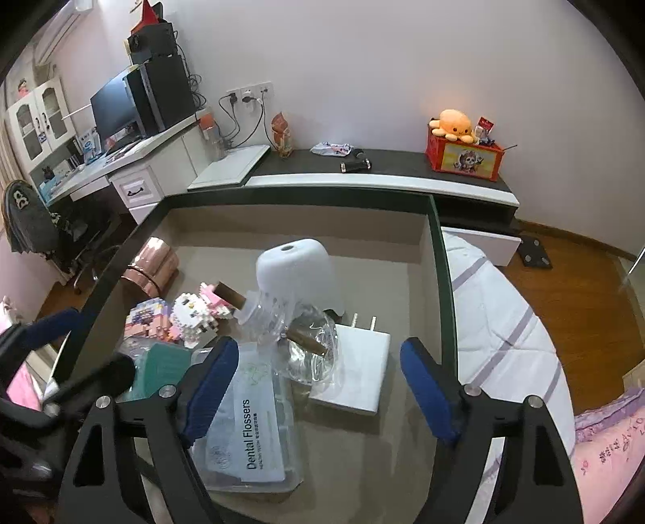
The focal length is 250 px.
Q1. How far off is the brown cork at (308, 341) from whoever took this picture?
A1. ~5.3 in.

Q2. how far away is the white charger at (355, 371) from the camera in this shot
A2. ~5.3 in.

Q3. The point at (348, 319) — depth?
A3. ~7.2 in.

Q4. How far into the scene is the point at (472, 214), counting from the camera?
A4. ~34.5 in.

